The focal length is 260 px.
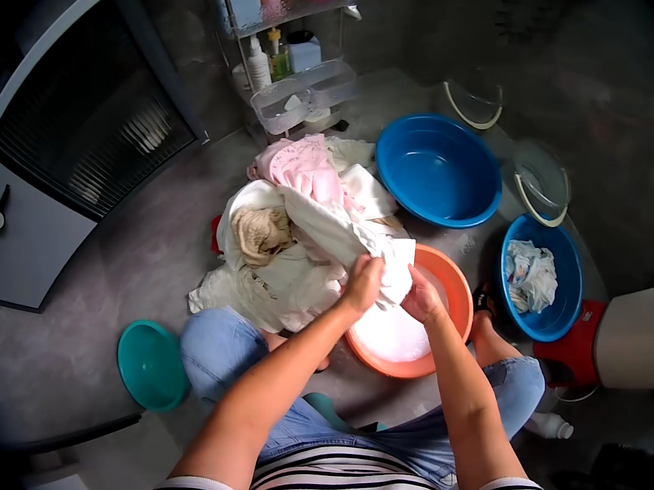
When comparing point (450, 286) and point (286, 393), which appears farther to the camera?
point (450, 286)

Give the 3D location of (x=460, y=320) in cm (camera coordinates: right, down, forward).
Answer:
(38.9, 22.1, 66.2)

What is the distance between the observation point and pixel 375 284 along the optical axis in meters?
0.36

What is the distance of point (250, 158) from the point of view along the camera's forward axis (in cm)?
95.1

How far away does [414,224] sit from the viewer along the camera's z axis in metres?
0.87

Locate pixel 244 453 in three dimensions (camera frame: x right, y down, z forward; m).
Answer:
(-0.097, 0.231, 0.207)

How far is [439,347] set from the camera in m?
0.40

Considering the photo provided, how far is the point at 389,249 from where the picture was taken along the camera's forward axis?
15.42 inches

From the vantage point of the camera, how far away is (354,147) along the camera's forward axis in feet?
3.09

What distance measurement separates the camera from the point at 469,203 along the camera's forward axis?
2.882 ft

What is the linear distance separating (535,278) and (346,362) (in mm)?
720

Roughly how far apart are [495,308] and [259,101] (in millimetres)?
960

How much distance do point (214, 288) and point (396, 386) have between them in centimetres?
65.7

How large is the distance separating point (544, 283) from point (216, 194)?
1.27 meters

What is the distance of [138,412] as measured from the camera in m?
0.65

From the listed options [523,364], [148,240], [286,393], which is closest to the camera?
[286,393]

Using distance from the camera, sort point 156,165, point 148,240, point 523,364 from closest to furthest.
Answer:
point 523,364 → point 156,165 → point 148,240

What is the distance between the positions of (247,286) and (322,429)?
1.487 feet

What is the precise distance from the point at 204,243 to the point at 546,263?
130.0 centimetres

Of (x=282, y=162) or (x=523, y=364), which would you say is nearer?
(x=523, y=364)

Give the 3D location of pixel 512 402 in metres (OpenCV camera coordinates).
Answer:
(0.308, 0.265, 0.286)

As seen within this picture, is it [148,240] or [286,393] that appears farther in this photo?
[148,240]

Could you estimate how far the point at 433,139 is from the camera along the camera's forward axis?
0.84 metres
